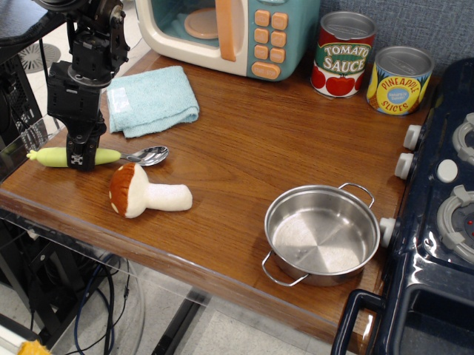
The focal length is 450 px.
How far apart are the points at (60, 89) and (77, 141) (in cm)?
5.3
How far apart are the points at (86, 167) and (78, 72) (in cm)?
10.5
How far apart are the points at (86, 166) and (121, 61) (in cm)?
11.9
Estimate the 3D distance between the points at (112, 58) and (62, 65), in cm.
5.7
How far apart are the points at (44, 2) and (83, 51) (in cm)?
9.1
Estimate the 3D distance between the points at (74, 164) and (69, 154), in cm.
2.2
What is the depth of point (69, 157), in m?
0.458
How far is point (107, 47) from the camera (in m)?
0.410
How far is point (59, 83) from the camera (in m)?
0.419
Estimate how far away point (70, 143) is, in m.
0.446
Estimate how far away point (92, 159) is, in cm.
46.3
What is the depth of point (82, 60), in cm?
41.2
